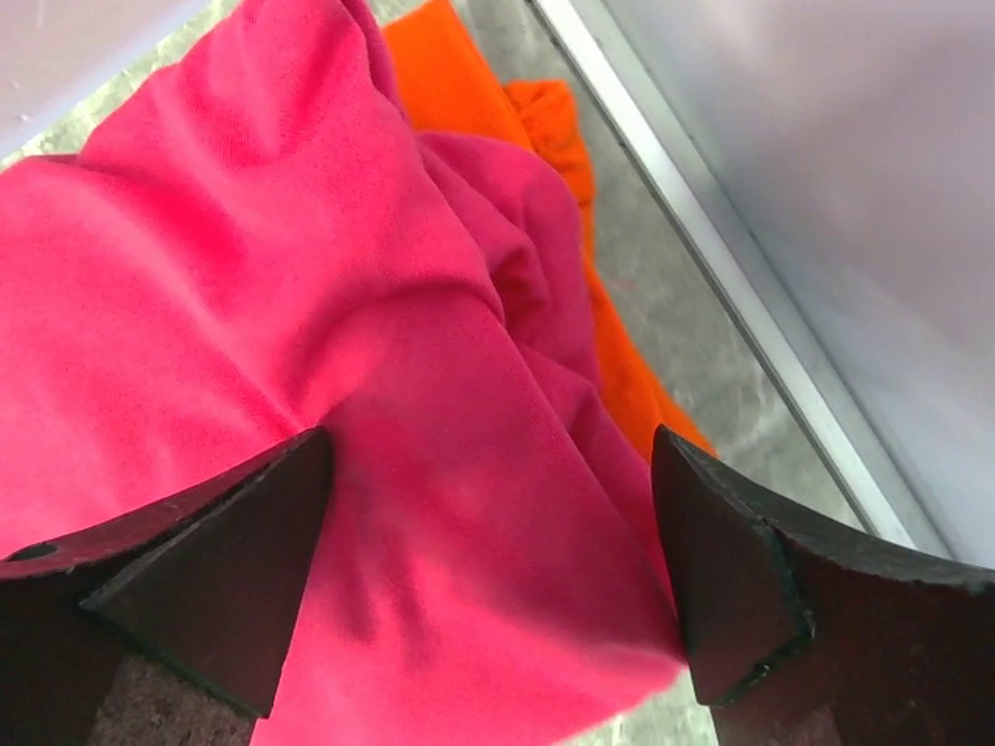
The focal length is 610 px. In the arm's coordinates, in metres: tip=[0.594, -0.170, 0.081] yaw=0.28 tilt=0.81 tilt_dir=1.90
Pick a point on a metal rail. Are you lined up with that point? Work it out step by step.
Metal rail: at (733, 264)
Going straight down, the gripper lands at: (488, 445)
Error right in the image ≈ 0.079 m
Error up in the image ≈ 0.051 m
Image right, in the arm's axes = (cos(yaw), sin(yaw)) = (cos(0.28), sin(0.28)) = (0.961, 0.276)
Image up, in the arm's axes = (-sin(yaw), cos(yaw)) = (-0.276, 0.961)
Move = error right * image right + error up * image up = 0.079 * (0.961, 0.276) + 0.051 * (-0.276, 0.961) = (0.062, 0.071) m
Goal = tip + move = (0.594, -0.170) + (0.062, 0.071) = (0.656, -0.099) m
Distance to move = sqrt(0.062^2 + 0.071^2) = 0.094 m
Lined up (within 0.02 m)? 0.094 >= 0.02, so no
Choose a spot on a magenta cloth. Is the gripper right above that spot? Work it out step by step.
Magenta cloth: at (233, 280)
Going straight down, the gripper lands at: (488, 445)
Error right in the image ≈ -0.056 m
Error up in the image ≈ 0.039 m
Image right, in the arm's axes = (cos(yaw), sin(yaw)) = (cos(0.28), sin(0.28)) = (0.961, 0.276)
Image up, in the arm's axes = (-sin(yaw), cos(yaw)) = (-0.276, 0.961)
Move = error right * image right + error up * image up = -0.056 * (0.961, 0.276) + 0.039 * (-0.276, 0.961) = (-0.065, 0.022) m
Goal = tip + move = (0.594, -0.170) + (-0.065, 0.022) = (0.529, -0.148) m
Distance to move = sqrt((-0.065)^2 + 0.022^2) = 0.069 m
Lined up (within 0.02 m)? 0.069 >= 0.02, so no
